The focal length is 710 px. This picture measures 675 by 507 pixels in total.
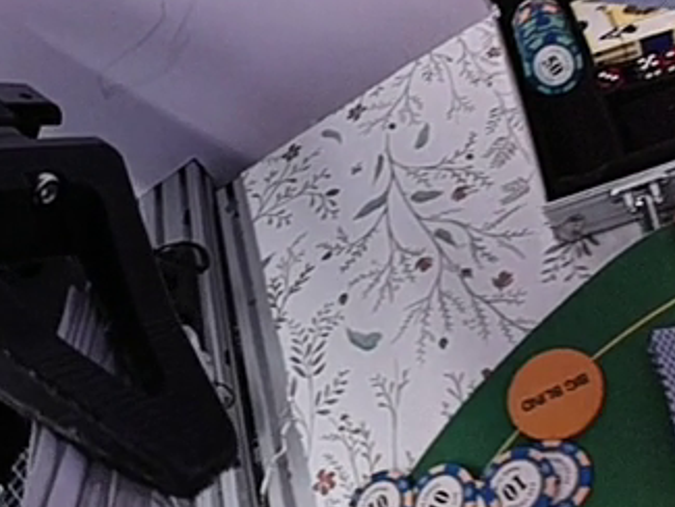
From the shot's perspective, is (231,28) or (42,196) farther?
(231,28)

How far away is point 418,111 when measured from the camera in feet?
1.742

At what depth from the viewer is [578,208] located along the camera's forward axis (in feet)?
1.197

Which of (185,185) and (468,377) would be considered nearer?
(468,377)

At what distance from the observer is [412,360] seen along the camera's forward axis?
39.4 cm

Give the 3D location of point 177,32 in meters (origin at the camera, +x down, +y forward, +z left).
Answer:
(-0.193, 0.584, 0.137)

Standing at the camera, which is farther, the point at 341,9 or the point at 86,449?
the point at 341,9

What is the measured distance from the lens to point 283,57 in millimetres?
619

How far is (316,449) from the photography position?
0.388 meters

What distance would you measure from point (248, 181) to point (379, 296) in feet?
0.671

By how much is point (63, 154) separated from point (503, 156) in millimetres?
366

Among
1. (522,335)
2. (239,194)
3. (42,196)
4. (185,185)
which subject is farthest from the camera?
(185,185)

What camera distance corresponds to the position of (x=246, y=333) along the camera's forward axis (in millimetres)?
480

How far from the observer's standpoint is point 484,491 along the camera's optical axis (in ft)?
1.016

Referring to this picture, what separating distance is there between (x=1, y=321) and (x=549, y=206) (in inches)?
12.42

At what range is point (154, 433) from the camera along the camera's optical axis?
0.323 feet

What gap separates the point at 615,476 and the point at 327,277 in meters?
0.239

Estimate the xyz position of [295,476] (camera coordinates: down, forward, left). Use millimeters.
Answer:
(125, 385, 22)

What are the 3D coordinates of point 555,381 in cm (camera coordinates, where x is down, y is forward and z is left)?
(6.2, 33.2, -10.7)

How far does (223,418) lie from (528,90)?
390 mm

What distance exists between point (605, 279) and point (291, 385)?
0.197 metres

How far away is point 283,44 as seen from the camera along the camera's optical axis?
612 mm

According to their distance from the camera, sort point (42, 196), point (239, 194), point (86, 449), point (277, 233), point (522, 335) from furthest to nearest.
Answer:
point (239, 194) > point (277, 233) > point (522, 335) > point (42, 196) > point (86, 449)
